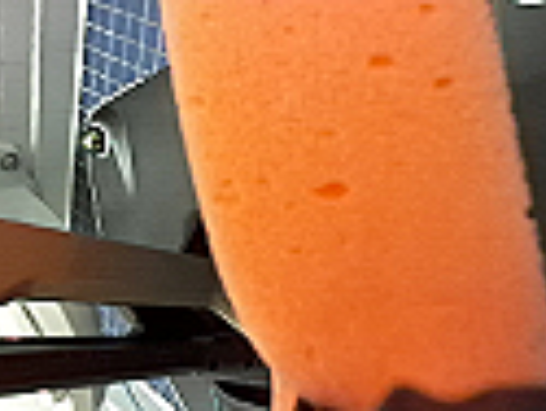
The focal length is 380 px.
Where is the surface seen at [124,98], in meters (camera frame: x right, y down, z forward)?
(-0.205, -0.148, 0.534)

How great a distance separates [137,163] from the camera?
535 millimetres

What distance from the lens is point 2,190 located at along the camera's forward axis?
96.5cm

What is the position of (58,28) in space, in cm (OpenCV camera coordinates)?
(-53.3, -44.2, 96.4)

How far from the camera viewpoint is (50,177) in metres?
1.108

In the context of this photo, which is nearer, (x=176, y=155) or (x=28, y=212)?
(x=176, y=155)

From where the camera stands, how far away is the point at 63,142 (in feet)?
3.590

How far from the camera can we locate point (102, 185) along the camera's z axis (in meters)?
0.586

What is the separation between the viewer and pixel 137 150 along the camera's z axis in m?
0.532

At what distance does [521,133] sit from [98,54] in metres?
0.959

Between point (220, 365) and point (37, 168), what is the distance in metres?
1.029

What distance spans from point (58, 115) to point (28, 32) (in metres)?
0.213

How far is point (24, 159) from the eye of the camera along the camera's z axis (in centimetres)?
104.3

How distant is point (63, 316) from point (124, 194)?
187 millimetres

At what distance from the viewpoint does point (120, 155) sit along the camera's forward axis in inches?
21.70

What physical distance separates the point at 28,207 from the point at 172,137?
2.280ft

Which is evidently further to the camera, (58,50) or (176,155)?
(58,50)

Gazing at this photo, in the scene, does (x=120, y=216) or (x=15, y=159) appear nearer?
(x=120, y=216)

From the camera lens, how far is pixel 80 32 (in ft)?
3.164

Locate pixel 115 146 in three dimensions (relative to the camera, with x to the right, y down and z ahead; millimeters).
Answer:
(-225, -84, 551)

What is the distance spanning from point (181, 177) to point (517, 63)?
370 millimetres
